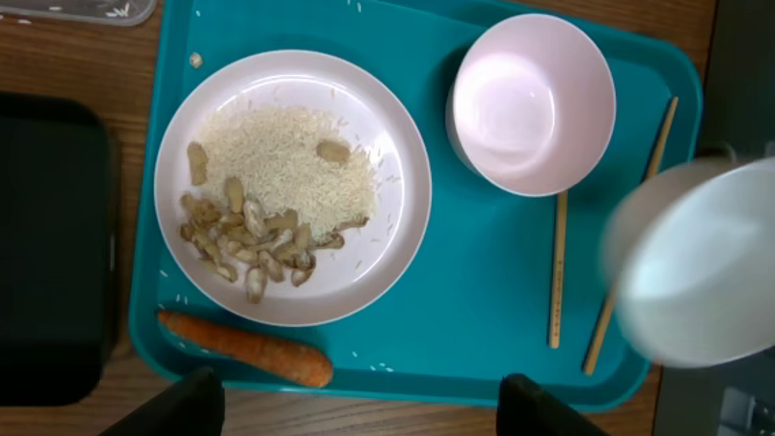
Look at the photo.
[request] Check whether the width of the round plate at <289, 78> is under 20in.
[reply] yes
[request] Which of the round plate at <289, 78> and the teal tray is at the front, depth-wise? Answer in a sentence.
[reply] Between the round plate at <289, 78> and the teal tray, the one that comes first in depth is the round plate.
